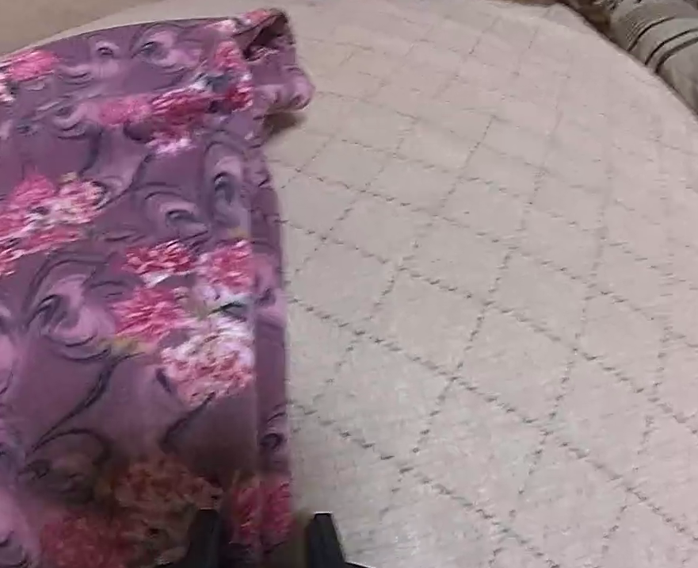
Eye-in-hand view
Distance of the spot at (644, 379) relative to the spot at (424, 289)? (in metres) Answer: around 0.083m
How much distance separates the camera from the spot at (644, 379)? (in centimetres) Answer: around 14.3cm
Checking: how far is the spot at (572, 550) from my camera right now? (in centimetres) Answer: around 10.8cm
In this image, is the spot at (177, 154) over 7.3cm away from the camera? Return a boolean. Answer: true
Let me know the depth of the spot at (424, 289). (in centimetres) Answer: around 16.5cm
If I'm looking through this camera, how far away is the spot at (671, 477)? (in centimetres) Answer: around 12.0cm
